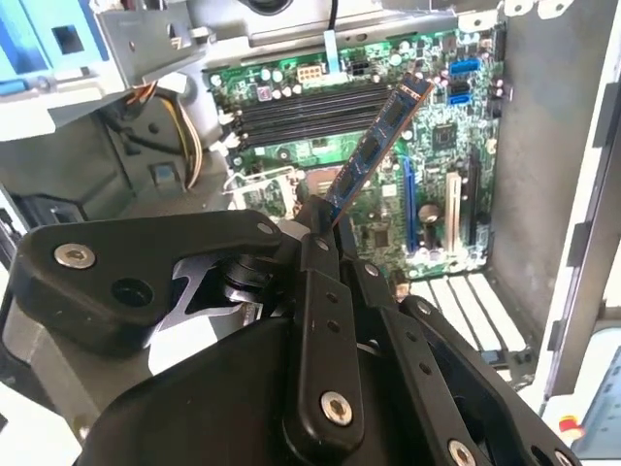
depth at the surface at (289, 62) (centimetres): 31.3
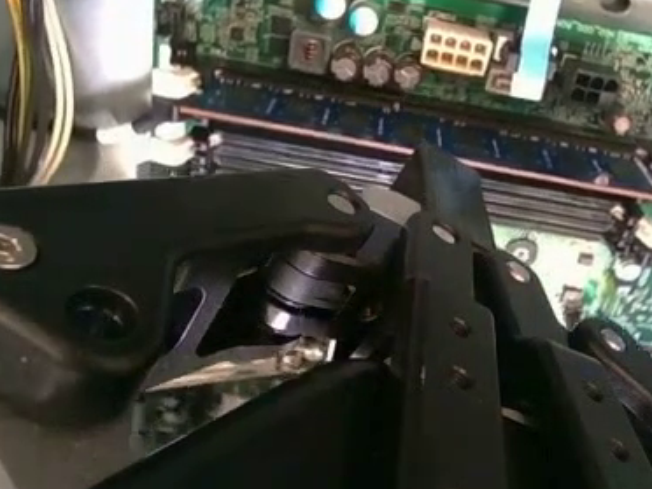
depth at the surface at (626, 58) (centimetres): 19.2
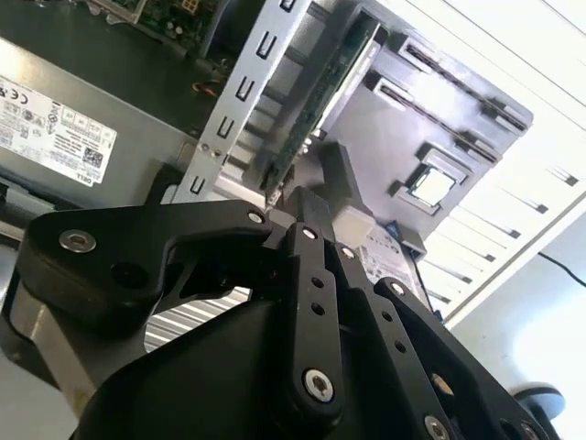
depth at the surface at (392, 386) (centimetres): 7.1
